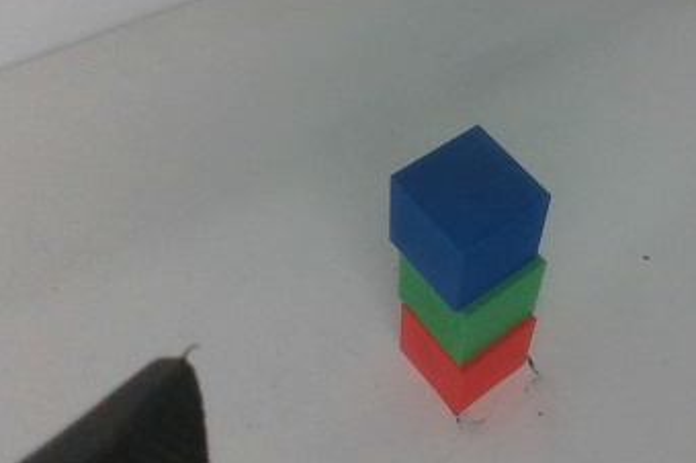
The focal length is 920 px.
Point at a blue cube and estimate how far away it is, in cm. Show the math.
Location: (467, 203)
Opposite edges: (420, 160), (515, 270)
Apparent span = sqrt((515 - 420)^2 + (270 - 160)^2) = 145 px
Real span ≈ 6.6 cm
Distance = focal length * real span / apparent span = 920 * 6.6 / 145 = 41.9 cm
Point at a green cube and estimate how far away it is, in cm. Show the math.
Location: (471, 326)
Opposite edges: (410, 310), (533, 310)
Apparent span = 533 - 410 = 123 px
Real span ≈ 6.1 cm
Distance = focal length * real span / apparent span = 920 * 6.1 / 123 = 45.6 cm
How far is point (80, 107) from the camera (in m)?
0.609
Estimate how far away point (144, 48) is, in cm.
64.3
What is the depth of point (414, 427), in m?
0.486
